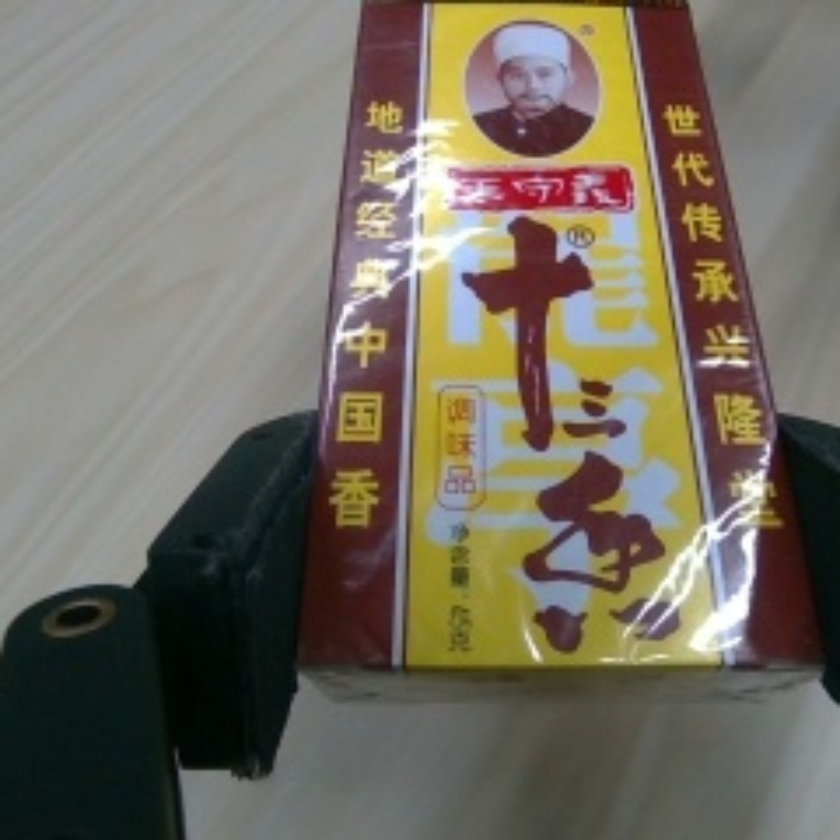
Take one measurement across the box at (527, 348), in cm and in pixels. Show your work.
Physical size: about 5.1 cm
Edges: (327, 348), (761, 348)
Size in the image = 761 - 327 = 434 px
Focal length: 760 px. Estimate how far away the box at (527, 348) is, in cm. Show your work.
Depth = focal length * physical size / size in the image = 760 * 5.1 / 434 = 8.9 cm
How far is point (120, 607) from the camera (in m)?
0.065
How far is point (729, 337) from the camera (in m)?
0.089
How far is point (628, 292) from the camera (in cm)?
9.1
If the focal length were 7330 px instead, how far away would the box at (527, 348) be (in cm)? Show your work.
Depth = focal length * physical size / size in the image = 7330 * 5.1 / 434 = 86.1 cm
